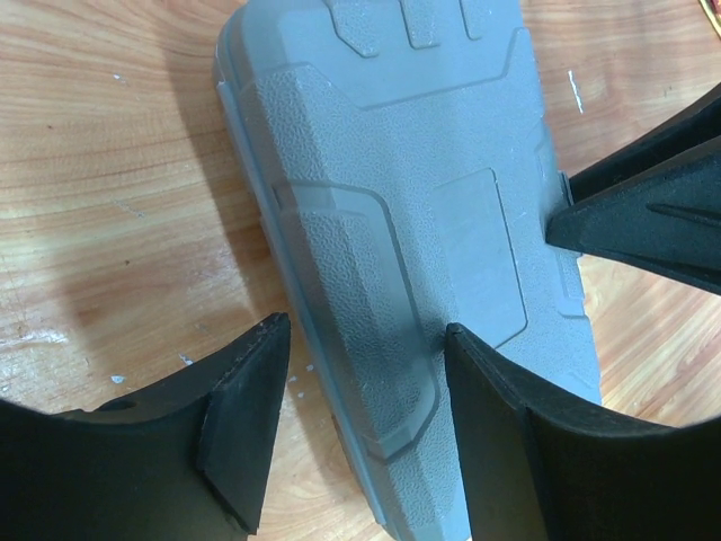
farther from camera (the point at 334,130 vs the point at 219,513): The point at 334,130.
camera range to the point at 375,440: 14.2 centimeters.
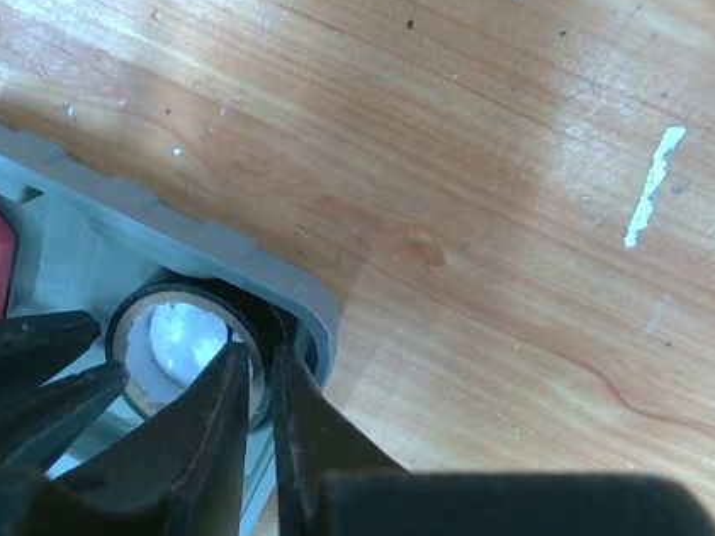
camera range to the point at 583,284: 15.0 centimeters.
